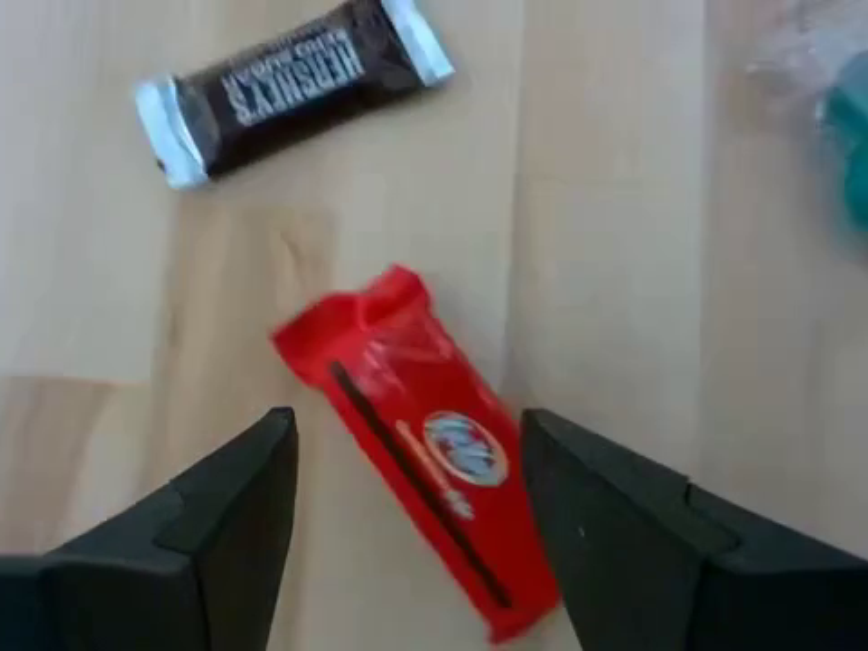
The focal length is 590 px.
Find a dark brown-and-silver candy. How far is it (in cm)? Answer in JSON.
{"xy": [290, 82], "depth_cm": 14.6}
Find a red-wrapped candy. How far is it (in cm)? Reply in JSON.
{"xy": [425, 434], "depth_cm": 12.9}
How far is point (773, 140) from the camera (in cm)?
14.5
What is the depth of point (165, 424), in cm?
14.5
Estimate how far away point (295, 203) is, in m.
0.150
